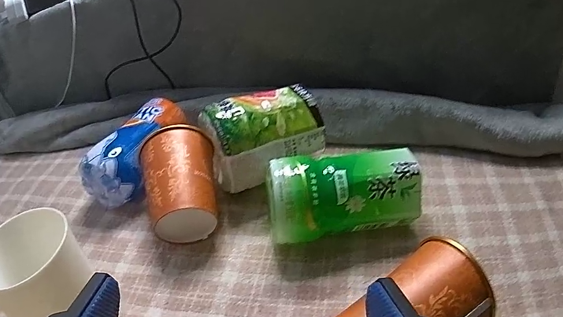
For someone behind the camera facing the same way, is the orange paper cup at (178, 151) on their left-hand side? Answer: yes
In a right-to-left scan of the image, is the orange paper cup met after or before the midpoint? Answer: after
